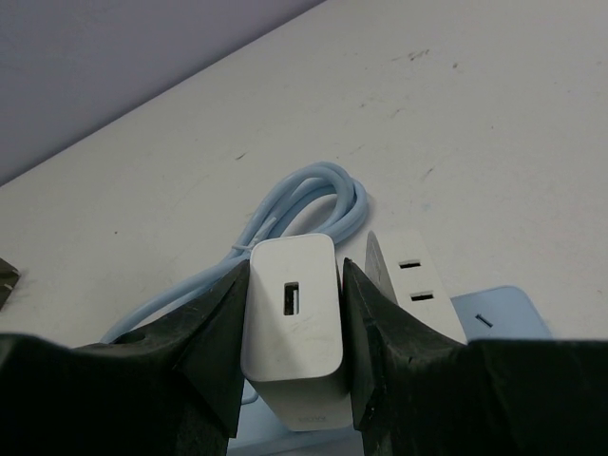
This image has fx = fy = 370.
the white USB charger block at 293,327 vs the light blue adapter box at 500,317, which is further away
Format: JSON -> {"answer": "light blue adapter box"}
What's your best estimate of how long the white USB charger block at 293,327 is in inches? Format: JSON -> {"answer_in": 2.9}
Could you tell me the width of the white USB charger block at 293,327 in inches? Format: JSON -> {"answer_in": 1.2}
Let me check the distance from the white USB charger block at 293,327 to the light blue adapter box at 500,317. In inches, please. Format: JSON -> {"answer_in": 4.2}
